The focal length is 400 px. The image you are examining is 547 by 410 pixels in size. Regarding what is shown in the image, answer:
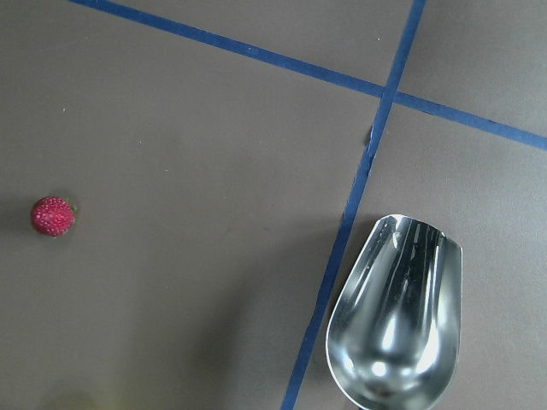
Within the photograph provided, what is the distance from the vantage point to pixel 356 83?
32.9 cm

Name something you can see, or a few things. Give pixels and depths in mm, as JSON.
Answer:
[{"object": "strawberry", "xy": [52, 217], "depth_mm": 307}]

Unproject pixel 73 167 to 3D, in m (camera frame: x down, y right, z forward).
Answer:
(-0.030, -0.169, 0.332)

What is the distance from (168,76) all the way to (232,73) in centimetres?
5.4

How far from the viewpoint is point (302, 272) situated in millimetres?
327

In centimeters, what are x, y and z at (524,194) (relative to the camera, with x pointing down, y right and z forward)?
(-0.8, 20.6, 32.5)

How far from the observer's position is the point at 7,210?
0.33 metres

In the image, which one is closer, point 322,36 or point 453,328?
point 453,328

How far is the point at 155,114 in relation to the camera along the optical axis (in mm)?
332

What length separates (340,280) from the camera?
0.33 meters

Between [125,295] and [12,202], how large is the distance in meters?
0.12

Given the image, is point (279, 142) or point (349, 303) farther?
point (279, 142)

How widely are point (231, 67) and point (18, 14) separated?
18.8 cm

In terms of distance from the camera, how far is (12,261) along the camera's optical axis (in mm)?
332

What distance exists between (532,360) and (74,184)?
0.41 metres

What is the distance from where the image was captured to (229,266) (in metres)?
0.33

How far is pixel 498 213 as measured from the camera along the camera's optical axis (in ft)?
1.07
